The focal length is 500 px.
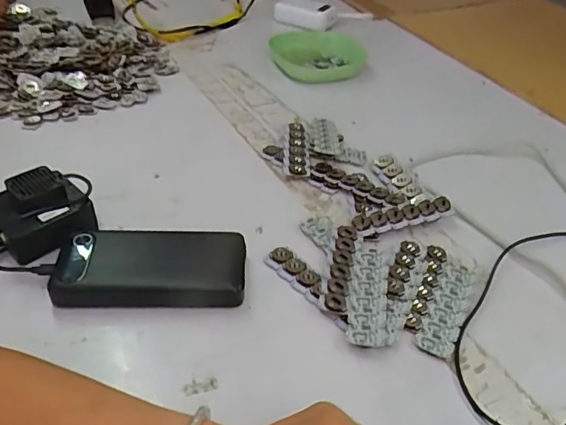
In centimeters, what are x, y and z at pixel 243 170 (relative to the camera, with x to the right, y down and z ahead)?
(-4.5, -4.7, 57.4)

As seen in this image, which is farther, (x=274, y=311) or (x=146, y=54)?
(x=146, y=54)

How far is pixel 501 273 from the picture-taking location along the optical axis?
0.471m

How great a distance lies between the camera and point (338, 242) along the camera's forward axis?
19.00 inches

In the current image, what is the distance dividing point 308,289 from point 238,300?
0.211 ft

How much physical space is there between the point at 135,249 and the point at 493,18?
1080 mm

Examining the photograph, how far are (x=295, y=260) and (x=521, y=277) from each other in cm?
21.0

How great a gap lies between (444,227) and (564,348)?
158mm

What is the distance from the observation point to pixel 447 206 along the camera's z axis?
20.72 inches

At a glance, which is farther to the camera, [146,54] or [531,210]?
[146,54]

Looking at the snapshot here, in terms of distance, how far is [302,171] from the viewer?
56.8 centimetres

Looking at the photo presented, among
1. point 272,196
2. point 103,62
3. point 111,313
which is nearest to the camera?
point 111,313

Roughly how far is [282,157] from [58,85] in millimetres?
319

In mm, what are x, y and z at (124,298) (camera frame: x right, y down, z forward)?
(-128, 70, 408)

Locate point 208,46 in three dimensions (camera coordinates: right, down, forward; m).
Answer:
(-0.128, -0.286, 0.866)

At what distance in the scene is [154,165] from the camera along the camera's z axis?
0.567 meters

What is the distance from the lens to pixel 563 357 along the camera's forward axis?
0.405 meters

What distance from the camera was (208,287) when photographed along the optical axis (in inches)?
16.11

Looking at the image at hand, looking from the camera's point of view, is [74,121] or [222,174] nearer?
[222,174]

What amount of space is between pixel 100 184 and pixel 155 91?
0.718 feet

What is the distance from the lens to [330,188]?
55.8cm

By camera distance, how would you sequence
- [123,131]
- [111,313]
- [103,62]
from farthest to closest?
[103,62] > [123,131] > [111,313]

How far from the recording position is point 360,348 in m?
0.397
